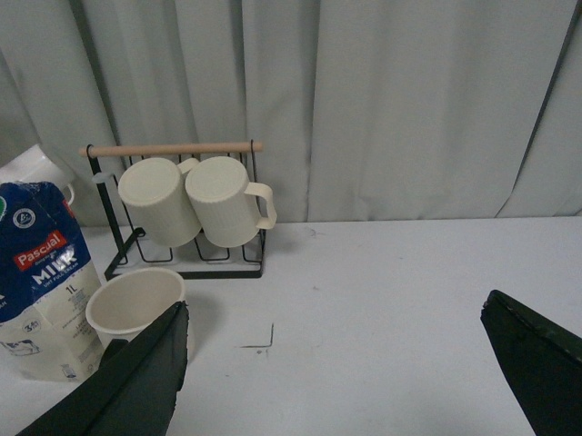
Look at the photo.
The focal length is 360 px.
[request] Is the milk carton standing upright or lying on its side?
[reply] The milk carton is standing upright.
[request] how far away is the cup at (135, 301) from the camera in this shot
Report lengths in mm.
[reply] 415 millimetres
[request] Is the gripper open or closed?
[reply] The gripper is open.
[request] What's the range from the camera to the surface at (414, 136)? Report lengths in mm.
[reply] 546 millimetres
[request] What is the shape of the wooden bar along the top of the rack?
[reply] A long, straight rod
[request] Depth to the surface at (346, 149), please. Report lengths in mm.
[reply] 552 millimetres
